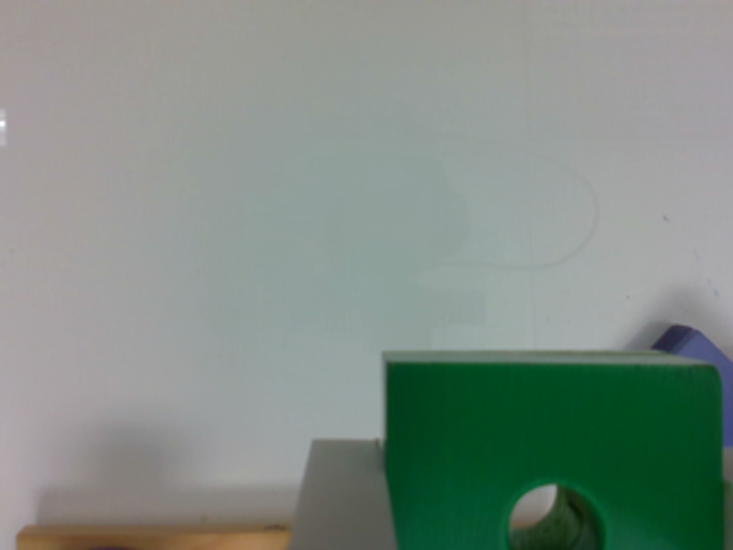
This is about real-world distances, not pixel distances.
The point at (x=365, y=283) and the point at (x=617, y=230) sit about 139 millimeters from each other.
From the point at (x=195, y=365) to the point at (x=665, y=230) it is 263 millimeters.
Along the camera's viewing axis, the point at (x=195, y=365) is 379 millimeters out.
